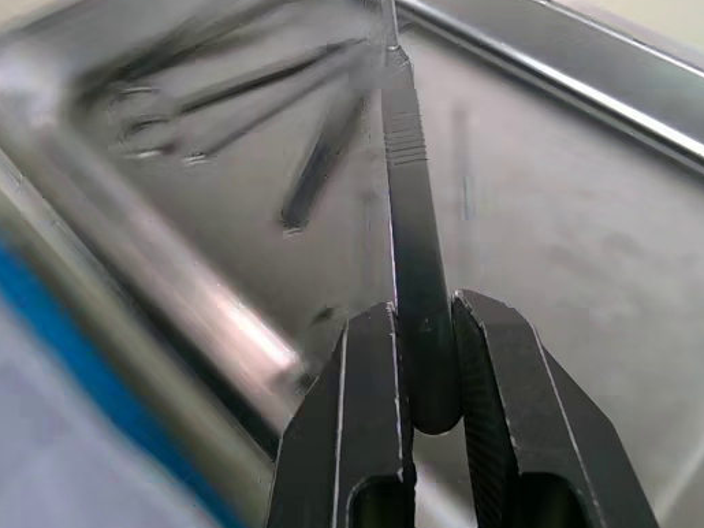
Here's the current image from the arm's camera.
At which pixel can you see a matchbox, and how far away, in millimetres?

This photo doesn't show any matchbox.

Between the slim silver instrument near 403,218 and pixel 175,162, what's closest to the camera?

The slim silver instrument near 403,218, it seems.

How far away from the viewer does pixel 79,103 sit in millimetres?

222 mm, roughly.

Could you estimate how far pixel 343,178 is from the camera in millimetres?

I'd say 200 mm.

